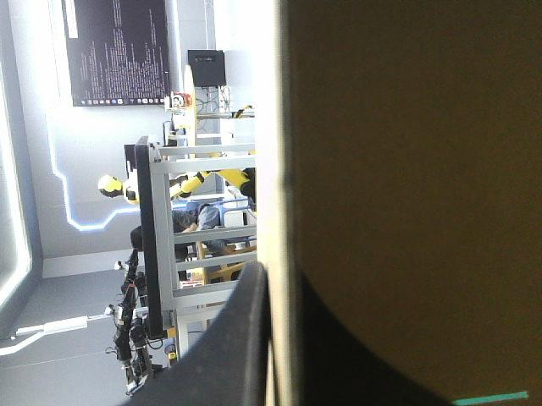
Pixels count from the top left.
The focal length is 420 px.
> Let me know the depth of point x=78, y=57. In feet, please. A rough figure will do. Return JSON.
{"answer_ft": 19}
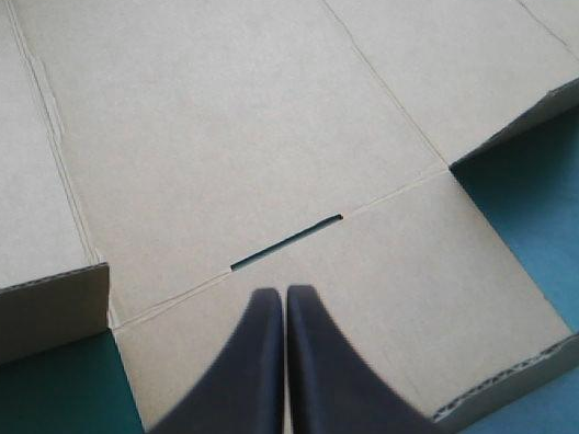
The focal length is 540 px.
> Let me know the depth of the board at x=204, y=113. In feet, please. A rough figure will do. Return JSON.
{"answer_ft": 1}
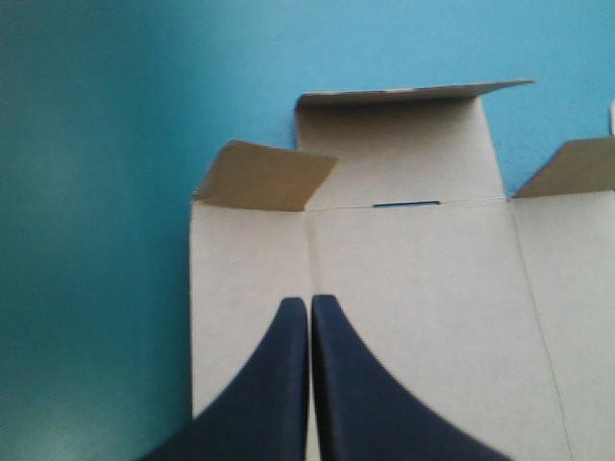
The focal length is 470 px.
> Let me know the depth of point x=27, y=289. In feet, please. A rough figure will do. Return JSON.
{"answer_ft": 1}
